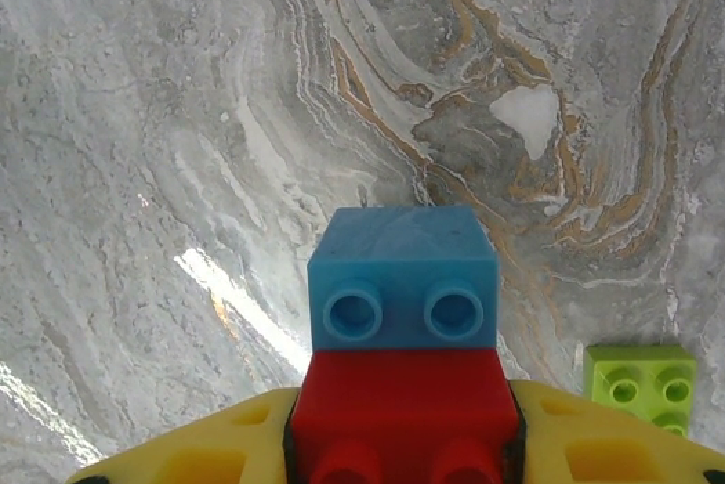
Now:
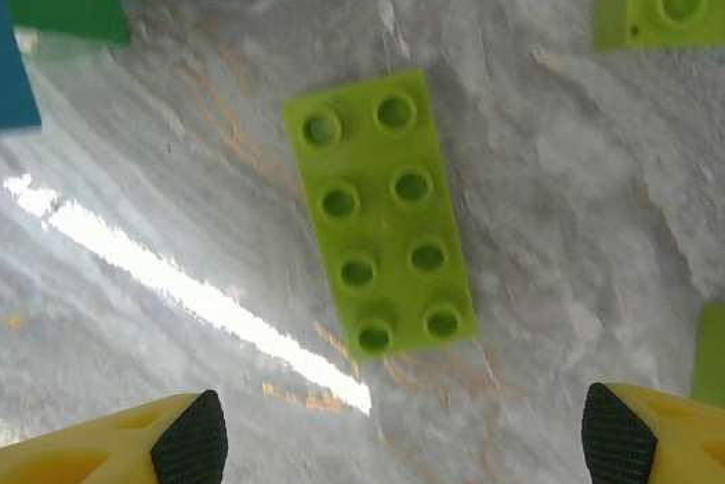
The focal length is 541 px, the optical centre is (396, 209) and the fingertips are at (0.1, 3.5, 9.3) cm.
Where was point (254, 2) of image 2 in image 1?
[586, 280]
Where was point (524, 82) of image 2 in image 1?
out of view
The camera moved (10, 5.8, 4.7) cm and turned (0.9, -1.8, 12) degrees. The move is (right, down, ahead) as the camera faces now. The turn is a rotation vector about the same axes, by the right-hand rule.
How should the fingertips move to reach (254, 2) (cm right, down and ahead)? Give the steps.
In image 1: (586, 280)
Lens distortion: small
With the camera's turn undone = (586, 280) rotated by (-0.9, 1.8, -12) degrees = (617, 246)
Parallax in x = 617 − 254 = 363 px
Pixels from centre = 617 − 396 = 221 px
Depth = (focal length × move right − pixels from centre × move ahead) ÷ parallax = (541 × 10 − 221 × 4.7) ÷ 363 = (5410 − 1038.7) ÷ 363 = 4371.3 ÷ 363 = 12.0 cm
Right of the camera = (x − centre x) × depth ÷ focal length = (254 − 396) × 12.0 ÷ 541 = -3.1 cm
Down from the camera = (y − centre y) × depth ÷ focal length = (2 − 209) × 12.0 ÷ 541 = -4.6 cm
Offset = (right, down, depth) − fingertips = (-3.1, -4.6, 12.0) − (0.1, 3.5, 9.3) = (-3.2, -8.1, 2.7) cm
Between the fingers? no
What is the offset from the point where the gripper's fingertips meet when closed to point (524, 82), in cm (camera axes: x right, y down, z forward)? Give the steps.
In image 1: out of view, so can't triangulate
Estimated depth ≈ 12.4 cm
Right of the camera = (x − centre x) × depth ÷ focal length = (524 − 396) × 12.4 ÷ 541 = 2.9 cm
Down from the camera = (y − centre y) × depth ÷ focal length = (82 − 209) × 12.4 ÷ 541 = -2.9 cm
Offset = (right, down, depth) − fingertips = (2.9, -2.9, 12.4) − (0.1, 3.5, 9.3) = (2.8, -6.4, 3.1) cm
Between the fingers? no
